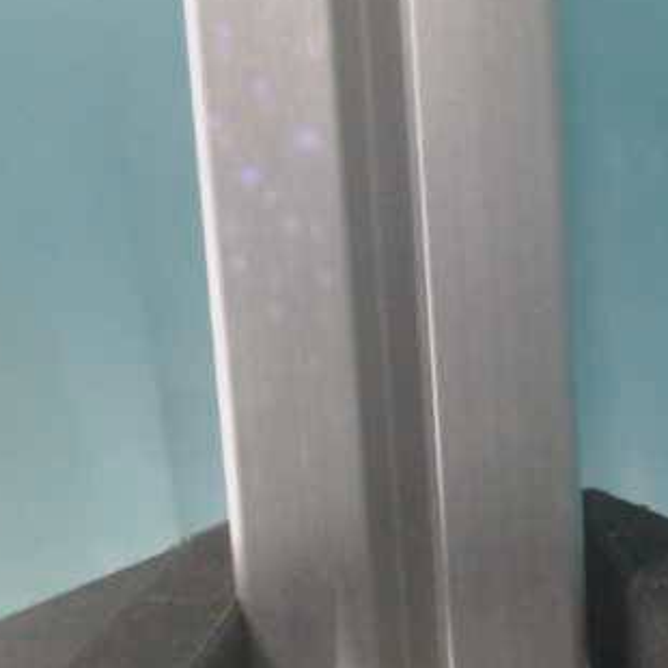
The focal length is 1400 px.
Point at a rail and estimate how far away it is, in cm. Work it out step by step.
Location: (384, 348)
Endpoints: (223, 427), (572, 408)
Size in pixels = sqrt((572 - 223)^2 + (427 - 408)^2) = 350 px
Physical size: about 2.7 cm
Distance = focal length * physical size / size in pixels = 1400 * 2.7 / 350 = 10.8 cm
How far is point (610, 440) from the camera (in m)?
0.51
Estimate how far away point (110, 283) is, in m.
0.51
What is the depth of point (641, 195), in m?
0.48
